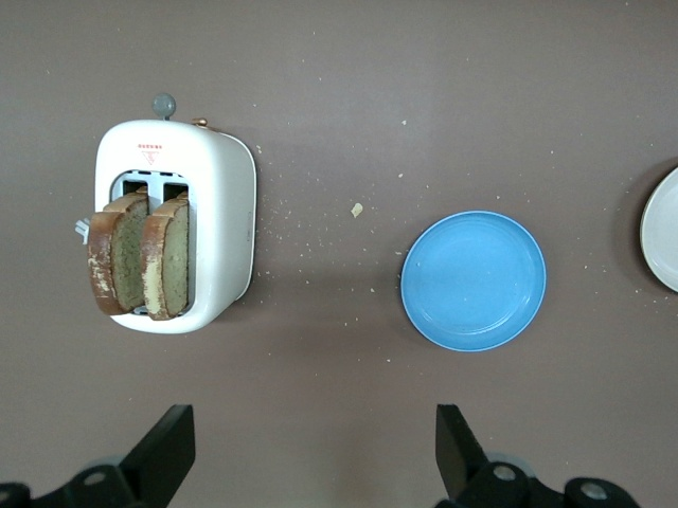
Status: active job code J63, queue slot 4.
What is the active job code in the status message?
The job code is J63.

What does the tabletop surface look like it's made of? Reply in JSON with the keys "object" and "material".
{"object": "tabletop surface", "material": "smooth material, possibly laminate or painted board"}

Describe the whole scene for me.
A white toaster with two slices of bread sits on the left of a brown-grey surface, with a blue plate to its right and part of a white round dish at the right edge. Crumbs are scattered across the surface. Two black gripper fingers reach in from the bottom of the view.

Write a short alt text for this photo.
A white toaster holding two slices of bread beside a blue plate on a crumb-strewn brown-grey surface.

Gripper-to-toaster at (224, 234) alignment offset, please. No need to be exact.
Left: 115 mm and up: 64 mm.

